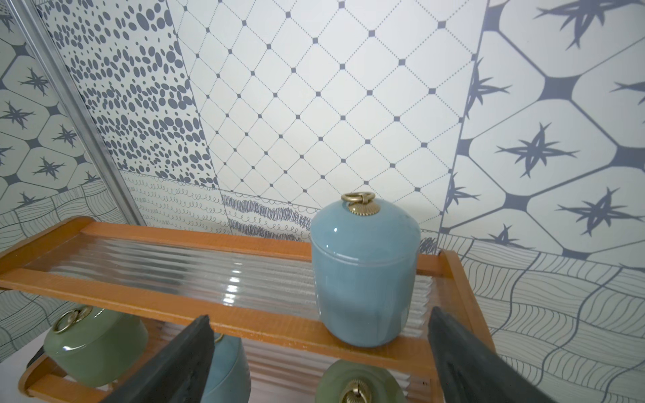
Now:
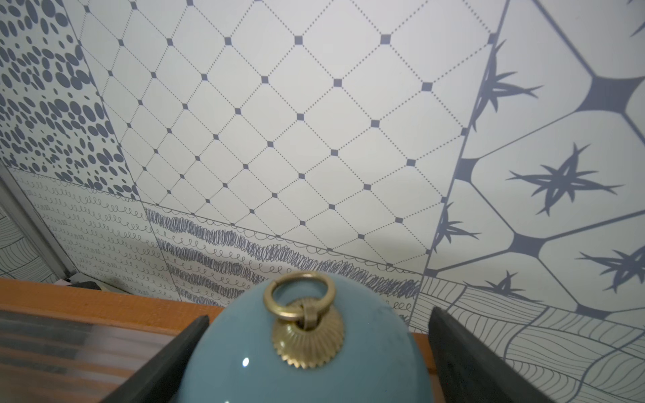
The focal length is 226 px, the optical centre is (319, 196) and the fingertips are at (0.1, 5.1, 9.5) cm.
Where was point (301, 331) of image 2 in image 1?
[361, 204]
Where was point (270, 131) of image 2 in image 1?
[320, 129]
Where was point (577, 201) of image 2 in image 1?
[549, 165]
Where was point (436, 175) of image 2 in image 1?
[443, 153]
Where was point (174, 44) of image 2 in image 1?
[255, 74]
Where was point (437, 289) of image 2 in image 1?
[451, 244]
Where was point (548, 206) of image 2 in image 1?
[528, 170]
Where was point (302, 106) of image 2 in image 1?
[344, 110]
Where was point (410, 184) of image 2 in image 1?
[424, 161]
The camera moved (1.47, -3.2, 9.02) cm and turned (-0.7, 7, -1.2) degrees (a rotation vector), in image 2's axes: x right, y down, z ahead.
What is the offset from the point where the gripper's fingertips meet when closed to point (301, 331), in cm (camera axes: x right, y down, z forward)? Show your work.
In image 1: (361, 204)
Lens distortion: small
Corrected for the turn = (361, 204) rotated by (0.7, -7, 1.2) degrees = (333, 202)
Shift in y = 202 - 331 = -129 px
Pixels from centre = 202 - 196 = 6 px
Depth = (focal length · move down - pixels from centre · move ahead) / shift = (226 · (-3.2) - 6 · 9.02) / (-129) = (-723.2 - 54.12) / (-129) = -777.32 / (-129) = 6.0 cm
Right of the camera ≈ -0.5 cm
Down from the camera ≈ 3.4 cm
From the fingertips = (right, down, depth) - fingertips = (-0.5, 3.4, 6.0) - (0.1, 5.1, 9.5) = (-0.6, -1.7, -3.5) cm
Between the fingers? no
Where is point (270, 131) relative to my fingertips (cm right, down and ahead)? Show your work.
In image 1: (320, 129)
Lens distortion: small
Corrected for the turn = (320, 129) rotated by (0.7, -7, 1.2) degrees = (294, 125)
Shift in x = 294 - 270 = 24 px
Pixels from centre = 294 - 319 = -25 px
Depth = (focal length · move right - pixels from centre · move ahead) / shift = (226 · 1.47 - (-25) · 9.02) / 24 = (332.22 - (-225.5)) / 24 = 557.72 / 24 = 23.2 cm
Right of the camera ≈ -5.0 cm
Down from the camera ≈ -6.3 cm
From the fingertips = (right, down, depth) - fingertips = (-5.0, -6.3, 23.2) - (0.1, 5.1, 9.5) = (-5.1, -11.4, 13.7) cm
Between the fingers? no
